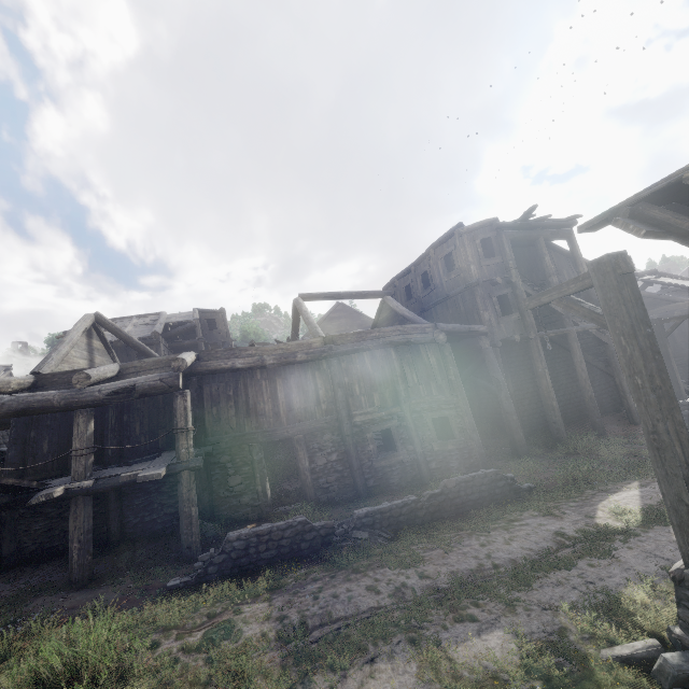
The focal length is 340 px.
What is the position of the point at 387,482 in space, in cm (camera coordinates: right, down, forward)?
(151, 491, 1223)

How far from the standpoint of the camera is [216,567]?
7363 mm

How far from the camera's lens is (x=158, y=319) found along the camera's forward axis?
26.1m

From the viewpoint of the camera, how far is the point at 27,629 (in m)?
6.13

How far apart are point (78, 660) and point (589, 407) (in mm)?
18804

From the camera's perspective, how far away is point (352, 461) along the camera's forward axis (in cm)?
1196

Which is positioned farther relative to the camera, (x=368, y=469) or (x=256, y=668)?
(x=368, y=469)

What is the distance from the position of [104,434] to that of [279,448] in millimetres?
10627

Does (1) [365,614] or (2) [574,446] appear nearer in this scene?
(1) [365,614]

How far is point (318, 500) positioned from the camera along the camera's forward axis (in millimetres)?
11477

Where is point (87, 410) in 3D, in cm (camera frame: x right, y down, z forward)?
(-638, 165, 856)

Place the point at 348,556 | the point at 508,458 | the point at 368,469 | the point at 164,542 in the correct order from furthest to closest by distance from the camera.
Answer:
the point at 508,458 > the point at 368,469 > the point at 164,542 > the point at 348,556

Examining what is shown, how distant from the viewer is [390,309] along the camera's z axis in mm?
18078

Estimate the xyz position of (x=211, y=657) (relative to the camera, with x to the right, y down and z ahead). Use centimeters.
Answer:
(-190, 446, 491)

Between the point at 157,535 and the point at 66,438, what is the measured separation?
155 inches

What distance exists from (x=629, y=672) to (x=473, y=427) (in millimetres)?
9759

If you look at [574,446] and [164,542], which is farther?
[574,446]

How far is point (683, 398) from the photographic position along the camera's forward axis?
1446 cm

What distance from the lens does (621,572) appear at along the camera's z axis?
559 cm

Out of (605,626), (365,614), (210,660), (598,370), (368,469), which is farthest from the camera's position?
(598,370)

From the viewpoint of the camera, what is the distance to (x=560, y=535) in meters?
7.13

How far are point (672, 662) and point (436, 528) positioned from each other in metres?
5.23

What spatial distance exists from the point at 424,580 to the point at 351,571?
1441mm
